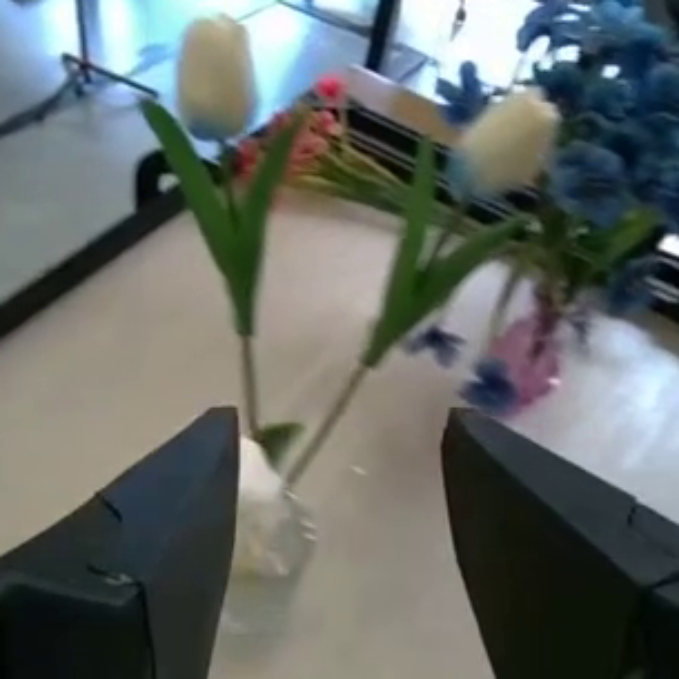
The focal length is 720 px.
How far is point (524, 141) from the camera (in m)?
0.284
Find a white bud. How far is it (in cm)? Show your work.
Pixel: (212, 63)
Edge pixels: (217, 16), (217, 139)
Size in the image = 139 - 16 = 123 px
True size ~ 4.5 cm
Depth = focal length * true size / size in the image = 720 * 4.5 / 123 = 26.3 cm
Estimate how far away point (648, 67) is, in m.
0.354
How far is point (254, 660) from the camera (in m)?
0.428
